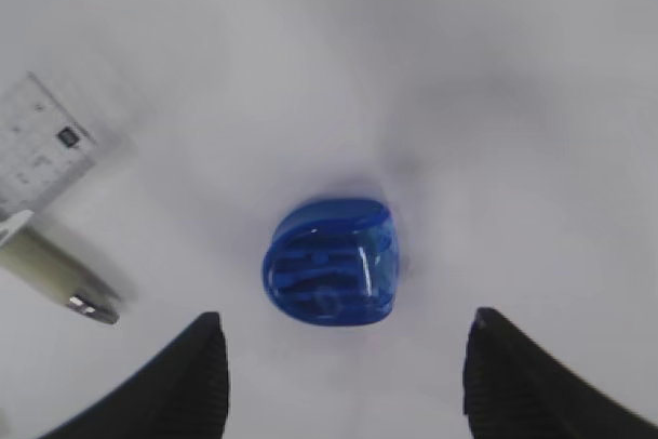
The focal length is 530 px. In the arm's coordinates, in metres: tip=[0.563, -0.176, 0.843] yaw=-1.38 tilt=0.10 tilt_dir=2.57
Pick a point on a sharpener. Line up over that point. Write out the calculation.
Sharpener: pixel (330, 261)
Where the gripper would land: (349, 244)
Error right in the picture ≈ -0.006 m
Error up in the picture ≈ -0.006 m
Picture right, in the arm's axes = (cos(yaw), sin(yaw)) = (cos(-1.38), sin(-1.38)) = (0.190, -0.982)
Picture up, in the arm's axes = (-sin(yaw), cos(yaw)) = (0.982, 0.190)
Move = error right × picture right + error up × picture up = -0.006 × (0.190, -0.982) + (-0.006) × (0.982, 0.190) = (-0.007, 0.005) m
New position = tip + move = (0.563, -0.176) + (-0.007, 0.005) = (0.556, -0.171) m
Distance to move = √((-0.007)² + 0.005²) = 0.009 m
Lined up before the move (within 0.02 m)? 0.009 < 0.02, so yes
